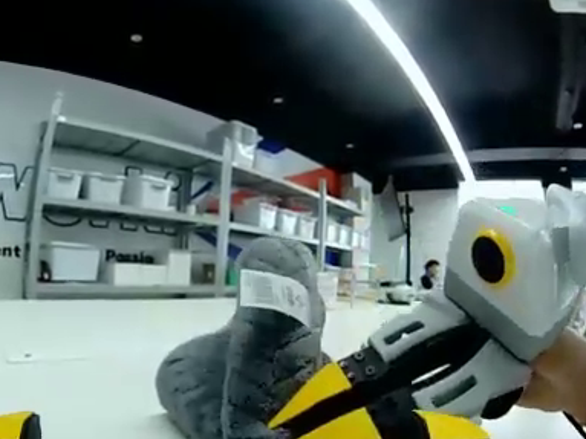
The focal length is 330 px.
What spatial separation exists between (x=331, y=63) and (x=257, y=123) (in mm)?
1343

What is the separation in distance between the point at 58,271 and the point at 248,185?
2238 mm

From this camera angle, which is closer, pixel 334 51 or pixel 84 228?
pixel 84 228

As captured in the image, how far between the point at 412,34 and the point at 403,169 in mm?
3427

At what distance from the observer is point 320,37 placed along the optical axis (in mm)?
2588

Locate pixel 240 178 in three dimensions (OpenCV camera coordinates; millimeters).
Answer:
(-518, -426, 3284)

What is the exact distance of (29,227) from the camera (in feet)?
6.17

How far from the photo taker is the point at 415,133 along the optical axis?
4.56 m

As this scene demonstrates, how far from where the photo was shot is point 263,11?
7.294 feet

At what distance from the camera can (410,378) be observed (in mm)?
154

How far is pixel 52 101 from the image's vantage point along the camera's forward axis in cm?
211.8

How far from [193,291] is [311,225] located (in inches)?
72.84

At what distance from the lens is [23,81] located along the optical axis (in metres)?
1.89

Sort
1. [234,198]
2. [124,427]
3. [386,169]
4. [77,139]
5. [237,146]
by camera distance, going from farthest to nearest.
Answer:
1. [386,169]
2. [234,198]
3. [237,146]
4. [77,139]
5. [124,427]

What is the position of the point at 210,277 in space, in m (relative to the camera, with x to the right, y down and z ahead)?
(-0.772, 0.542, 2.945)

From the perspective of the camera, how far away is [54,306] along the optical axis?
2.073ft

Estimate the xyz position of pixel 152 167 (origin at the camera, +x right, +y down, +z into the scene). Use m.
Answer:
(-1.315, -0.535, 2.888)

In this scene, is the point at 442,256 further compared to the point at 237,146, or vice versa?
the point at 442,256

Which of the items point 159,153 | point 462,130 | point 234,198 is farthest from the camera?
point 462,130

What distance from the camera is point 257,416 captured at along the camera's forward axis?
0.462 feet

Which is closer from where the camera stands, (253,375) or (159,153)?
(253,375)

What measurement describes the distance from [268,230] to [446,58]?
106.42 inches

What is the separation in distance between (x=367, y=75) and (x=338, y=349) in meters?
3.28
